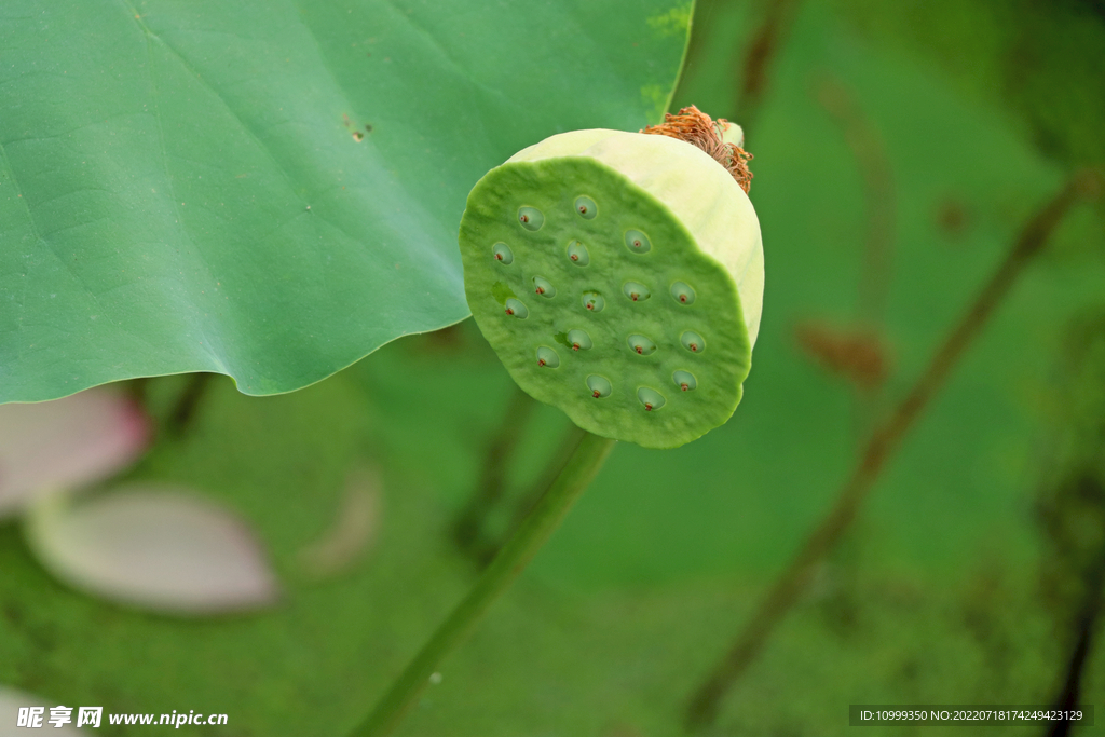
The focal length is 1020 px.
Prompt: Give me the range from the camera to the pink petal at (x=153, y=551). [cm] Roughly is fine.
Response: 39 cm

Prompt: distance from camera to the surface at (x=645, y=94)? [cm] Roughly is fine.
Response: 25 cm

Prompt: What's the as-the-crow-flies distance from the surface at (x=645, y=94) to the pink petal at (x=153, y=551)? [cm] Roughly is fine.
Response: 26 cm

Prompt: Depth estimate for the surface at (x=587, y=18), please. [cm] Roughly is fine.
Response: 25 cm

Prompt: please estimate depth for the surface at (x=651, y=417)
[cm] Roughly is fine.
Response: 18 cm

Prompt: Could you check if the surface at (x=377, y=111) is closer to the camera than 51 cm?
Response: yes

